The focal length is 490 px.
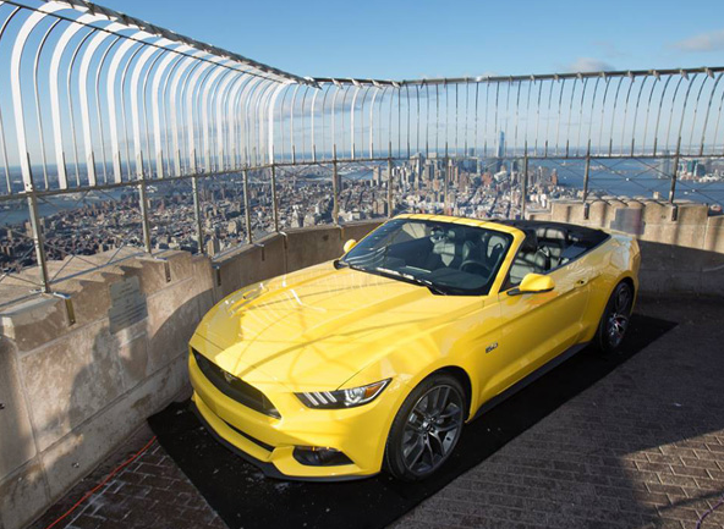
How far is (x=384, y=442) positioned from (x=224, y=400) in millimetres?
1084

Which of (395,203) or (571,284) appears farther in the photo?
(395,203)

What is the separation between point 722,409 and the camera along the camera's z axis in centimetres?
432

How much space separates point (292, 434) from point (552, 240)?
359 centimetres

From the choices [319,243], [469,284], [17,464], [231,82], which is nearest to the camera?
[17,464]

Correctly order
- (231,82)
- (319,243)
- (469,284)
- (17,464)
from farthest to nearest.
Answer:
1. (319,243)
2. (231,82)
3. (469,284)
4. (17,464)

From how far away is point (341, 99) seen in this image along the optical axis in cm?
799

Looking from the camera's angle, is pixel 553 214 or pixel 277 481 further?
pixel 553 214

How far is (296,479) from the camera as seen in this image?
291 centimetres

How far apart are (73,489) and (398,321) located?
8.28ft

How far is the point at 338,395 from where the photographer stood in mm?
2854

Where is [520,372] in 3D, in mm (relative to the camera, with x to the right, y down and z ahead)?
(1293, 878, 4005)

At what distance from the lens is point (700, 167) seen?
25.5 ft

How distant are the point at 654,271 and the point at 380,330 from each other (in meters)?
6.38

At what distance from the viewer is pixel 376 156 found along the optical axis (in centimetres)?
831

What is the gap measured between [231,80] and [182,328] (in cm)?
326

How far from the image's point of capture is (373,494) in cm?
326

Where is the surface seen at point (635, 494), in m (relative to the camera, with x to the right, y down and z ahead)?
(1.80, 1.51, 3.23)

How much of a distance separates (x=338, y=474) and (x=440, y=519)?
711 millimetres

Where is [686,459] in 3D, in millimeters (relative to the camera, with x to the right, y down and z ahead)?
(2380, 1434, 3594)

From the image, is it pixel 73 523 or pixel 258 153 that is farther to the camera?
pixel 258 153

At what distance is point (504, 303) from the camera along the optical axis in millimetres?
3786

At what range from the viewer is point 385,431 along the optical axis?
297cm
